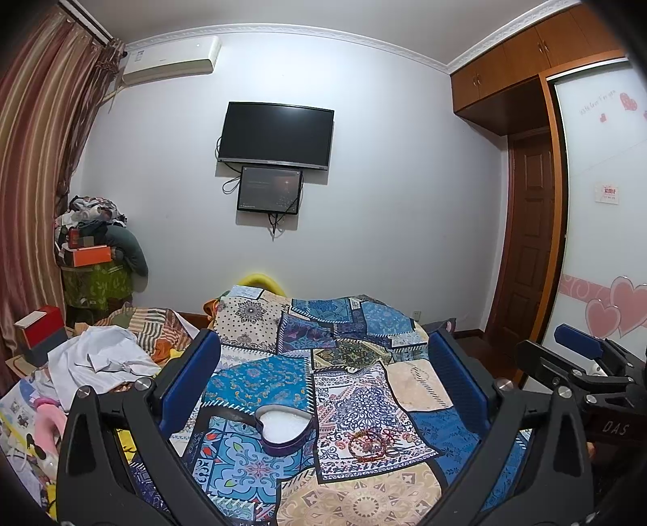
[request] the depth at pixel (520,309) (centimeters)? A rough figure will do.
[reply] 159 centimeters
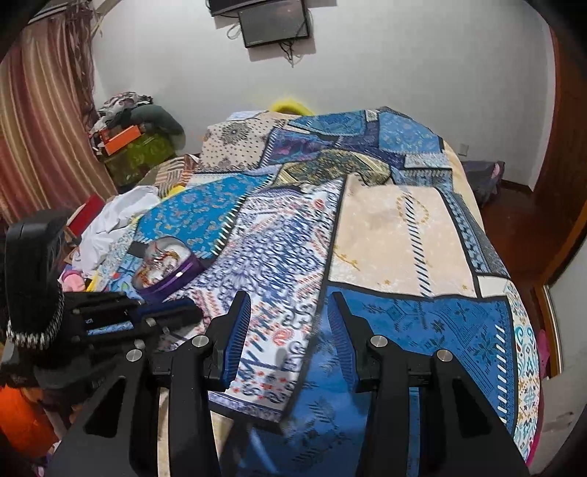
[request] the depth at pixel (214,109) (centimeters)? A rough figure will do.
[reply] 139 centimeters
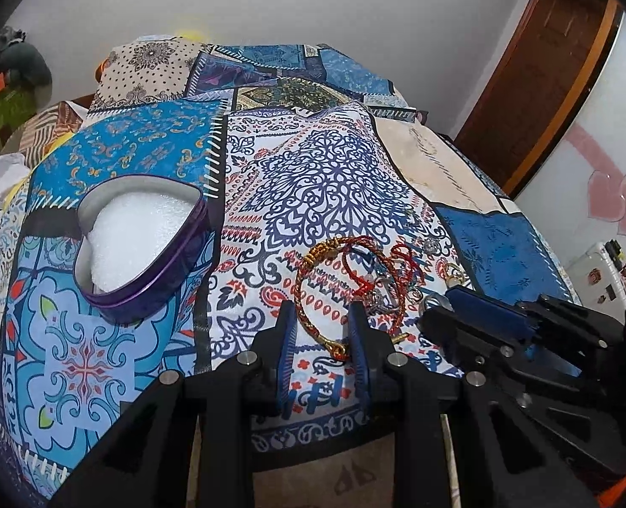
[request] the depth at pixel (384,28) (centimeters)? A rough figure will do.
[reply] 105 centimeters
